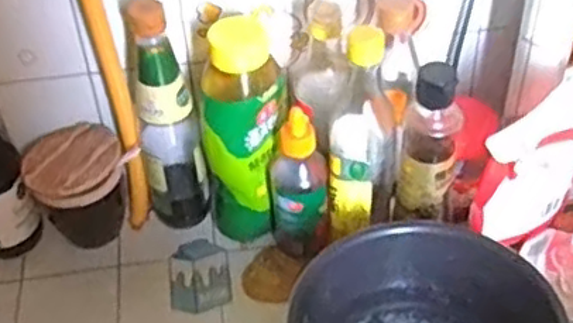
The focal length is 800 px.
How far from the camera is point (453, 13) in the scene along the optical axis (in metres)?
0.792

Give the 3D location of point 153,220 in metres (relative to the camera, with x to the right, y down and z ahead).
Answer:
(-0.142, 0.063, 0.850)

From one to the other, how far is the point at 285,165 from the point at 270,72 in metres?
0.102

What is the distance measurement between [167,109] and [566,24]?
37.1 centimetres

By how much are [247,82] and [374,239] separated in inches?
7.04

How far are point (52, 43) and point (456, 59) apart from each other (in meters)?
0.399

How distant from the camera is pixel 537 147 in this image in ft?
2.350

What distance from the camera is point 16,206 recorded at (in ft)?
2.584

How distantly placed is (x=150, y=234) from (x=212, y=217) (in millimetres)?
67

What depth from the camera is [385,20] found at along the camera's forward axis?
734mm

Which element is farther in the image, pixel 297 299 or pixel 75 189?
pixel 75 189

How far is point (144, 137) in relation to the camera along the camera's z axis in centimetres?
80.2

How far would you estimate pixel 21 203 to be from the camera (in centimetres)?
79.0

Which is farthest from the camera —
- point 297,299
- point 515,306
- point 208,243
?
point 208,243

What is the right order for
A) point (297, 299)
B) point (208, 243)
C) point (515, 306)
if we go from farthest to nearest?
point (208, 243) > point (515, 306) > point (297, 299)

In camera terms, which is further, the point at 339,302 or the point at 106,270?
the point at 106,270

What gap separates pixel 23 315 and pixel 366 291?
333 millimetres

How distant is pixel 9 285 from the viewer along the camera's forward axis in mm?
803

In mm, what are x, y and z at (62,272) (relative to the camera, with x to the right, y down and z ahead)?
(-228, 113, 813)

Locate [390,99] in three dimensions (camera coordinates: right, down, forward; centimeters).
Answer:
(9.3, -5.6, 72.6)

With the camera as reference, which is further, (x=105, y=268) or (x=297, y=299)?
(x=105, y=268)

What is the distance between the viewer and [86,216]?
33.04 inches

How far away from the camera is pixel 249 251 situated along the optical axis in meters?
0.823
